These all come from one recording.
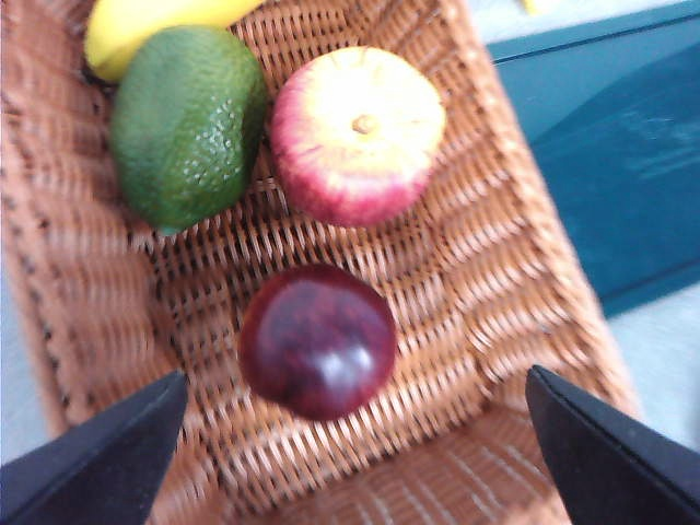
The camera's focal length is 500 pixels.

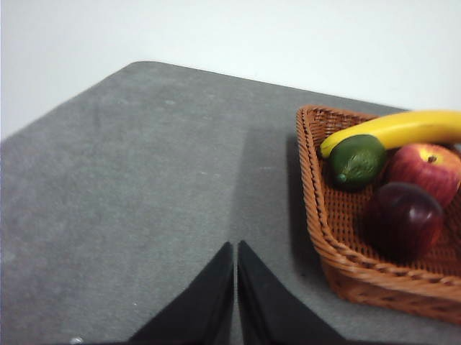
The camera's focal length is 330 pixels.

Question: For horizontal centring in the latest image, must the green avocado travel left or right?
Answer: left

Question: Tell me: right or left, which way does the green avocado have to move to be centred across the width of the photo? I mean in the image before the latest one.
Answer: right

